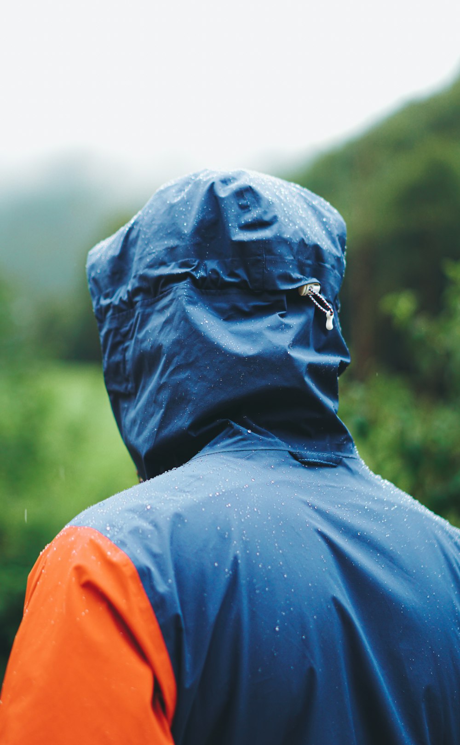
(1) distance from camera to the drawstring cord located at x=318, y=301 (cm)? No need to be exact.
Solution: 90cm
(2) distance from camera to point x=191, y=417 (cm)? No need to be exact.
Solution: 84cm
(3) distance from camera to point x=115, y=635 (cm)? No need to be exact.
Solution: 69cm
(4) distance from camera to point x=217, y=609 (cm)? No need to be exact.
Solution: 71cm
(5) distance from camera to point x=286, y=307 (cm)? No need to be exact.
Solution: 88cm
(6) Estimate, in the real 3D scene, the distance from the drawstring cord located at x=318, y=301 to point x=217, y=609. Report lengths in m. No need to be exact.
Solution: 0.34m
